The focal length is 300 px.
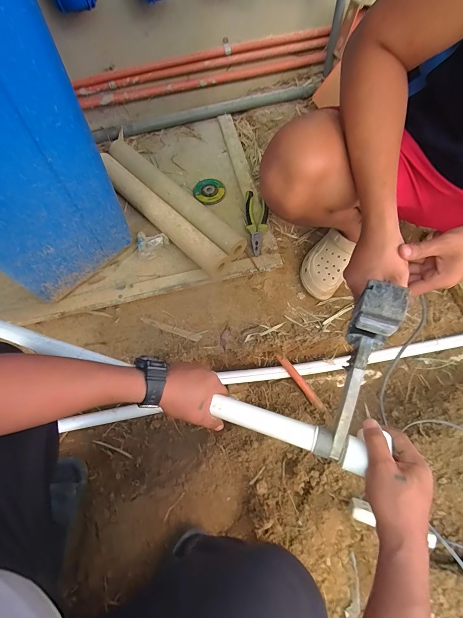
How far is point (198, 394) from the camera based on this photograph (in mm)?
419

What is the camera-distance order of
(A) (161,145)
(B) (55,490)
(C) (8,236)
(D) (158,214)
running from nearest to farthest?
(C) (8,236), (B) (55,490), (D) (158,214), (A) (161,145)

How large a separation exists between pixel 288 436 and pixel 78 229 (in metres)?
0.540

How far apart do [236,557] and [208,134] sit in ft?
3.380

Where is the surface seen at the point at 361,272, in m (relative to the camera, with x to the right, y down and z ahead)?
(0.189, -0.053, 0.437)

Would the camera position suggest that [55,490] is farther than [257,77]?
No

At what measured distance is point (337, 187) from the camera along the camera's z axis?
18.08 inches

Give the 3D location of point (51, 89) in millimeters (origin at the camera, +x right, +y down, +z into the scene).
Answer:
(-254, -309, 425)

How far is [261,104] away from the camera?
38.51 inches

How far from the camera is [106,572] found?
522mm

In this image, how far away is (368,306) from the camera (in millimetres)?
367

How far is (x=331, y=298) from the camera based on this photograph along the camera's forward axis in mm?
815

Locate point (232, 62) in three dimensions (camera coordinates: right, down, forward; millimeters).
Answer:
(3, -734, 898)

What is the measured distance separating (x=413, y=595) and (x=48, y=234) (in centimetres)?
70.6

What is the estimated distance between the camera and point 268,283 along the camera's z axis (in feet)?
2.583

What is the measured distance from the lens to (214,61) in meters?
0.871

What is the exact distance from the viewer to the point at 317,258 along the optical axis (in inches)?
31.32

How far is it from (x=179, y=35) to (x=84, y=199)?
0.585 meters

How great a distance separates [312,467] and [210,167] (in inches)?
32.54

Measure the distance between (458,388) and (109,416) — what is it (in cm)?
85.2

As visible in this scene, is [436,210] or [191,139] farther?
[191,139]

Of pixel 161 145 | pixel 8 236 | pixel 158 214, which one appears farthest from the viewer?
pixel 161 145

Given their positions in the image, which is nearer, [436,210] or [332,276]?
[436,210]
